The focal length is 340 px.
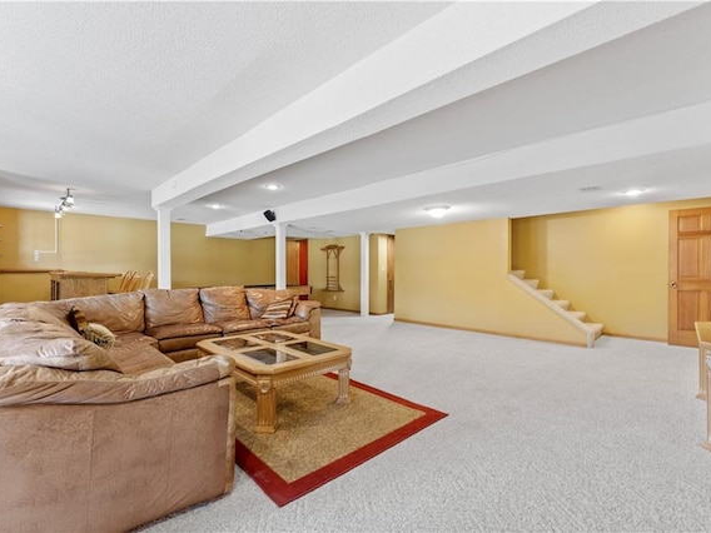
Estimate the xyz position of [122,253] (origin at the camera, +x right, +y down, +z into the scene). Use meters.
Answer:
(-5.55, -0.31, 8.18)

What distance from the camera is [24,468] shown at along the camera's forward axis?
48.9 inches

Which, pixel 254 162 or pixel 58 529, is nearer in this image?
pixel 58 529

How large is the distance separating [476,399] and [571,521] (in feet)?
4.64

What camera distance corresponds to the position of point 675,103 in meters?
2.48

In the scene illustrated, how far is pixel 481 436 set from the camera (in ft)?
7.64

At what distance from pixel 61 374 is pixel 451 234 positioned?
6.28m

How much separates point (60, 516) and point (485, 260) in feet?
20.0

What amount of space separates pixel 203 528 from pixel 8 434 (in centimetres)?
84

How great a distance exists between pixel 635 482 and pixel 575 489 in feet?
1.18

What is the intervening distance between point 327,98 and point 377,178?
225 centimetres

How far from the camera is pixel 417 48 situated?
1751 millimetres

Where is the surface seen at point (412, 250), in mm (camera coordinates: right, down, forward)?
(1231, -334, 7418)

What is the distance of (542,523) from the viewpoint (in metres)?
1.54

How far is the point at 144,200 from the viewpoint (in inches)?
240

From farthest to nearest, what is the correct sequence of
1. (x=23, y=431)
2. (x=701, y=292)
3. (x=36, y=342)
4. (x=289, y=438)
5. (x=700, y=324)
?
(x=701, y=292)
(x=700, y=324)
(x=289, y=438)
(x=36, y=342)
(x=23, y=431)

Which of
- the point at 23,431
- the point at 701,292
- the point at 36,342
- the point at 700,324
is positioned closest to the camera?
the point at 23,431

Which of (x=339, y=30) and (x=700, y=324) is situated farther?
(x=700, y=324)

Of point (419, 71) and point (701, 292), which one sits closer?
point (419, 71)

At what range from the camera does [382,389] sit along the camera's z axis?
3173mm

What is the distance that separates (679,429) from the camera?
7.87ft

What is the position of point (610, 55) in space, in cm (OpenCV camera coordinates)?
(139, -115, 188)

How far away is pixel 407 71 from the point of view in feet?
5.88
